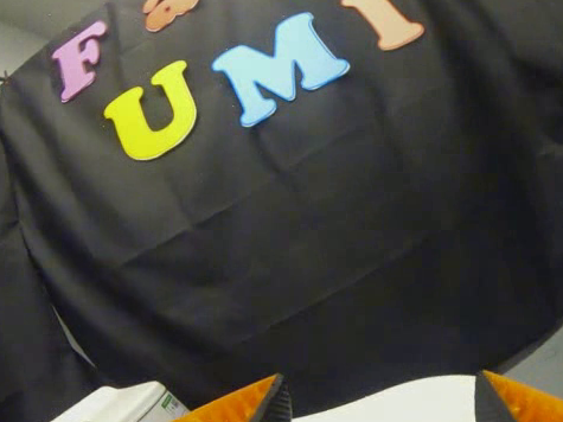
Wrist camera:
(1) Give me the range from the camera to the point at 128,253.
Solution: 111.0 cm
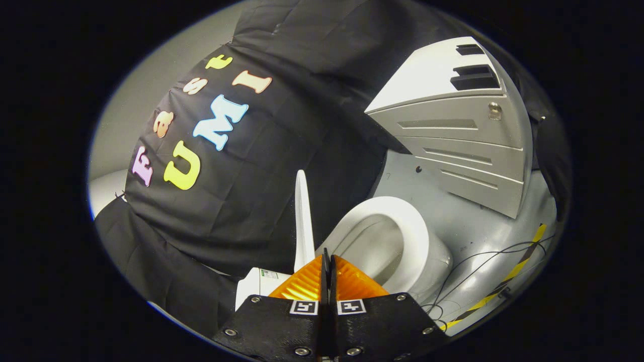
(2) Give me the range from the camera to the grey drawer cabinet seen at 452,135.
Solution: 24.4 cm
